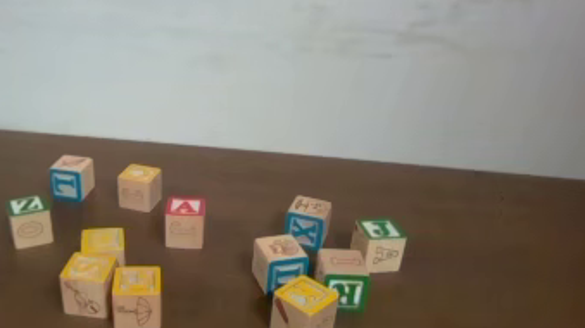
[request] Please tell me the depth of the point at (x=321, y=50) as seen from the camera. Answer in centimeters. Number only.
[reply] 58.9
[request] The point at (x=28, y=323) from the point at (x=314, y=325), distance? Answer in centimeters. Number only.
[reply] 18.6
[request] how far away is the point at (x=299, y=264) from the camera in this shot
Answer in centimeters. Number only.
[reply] 39.5
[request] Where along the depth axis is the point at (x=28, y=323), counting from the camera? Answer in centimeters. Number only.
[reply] 33.8
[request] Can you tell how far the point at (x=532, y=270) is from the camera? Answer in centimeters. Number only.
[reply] 47.5
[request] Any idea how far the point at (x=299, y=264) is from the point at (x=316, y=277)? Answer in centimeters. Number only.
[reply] 1.5
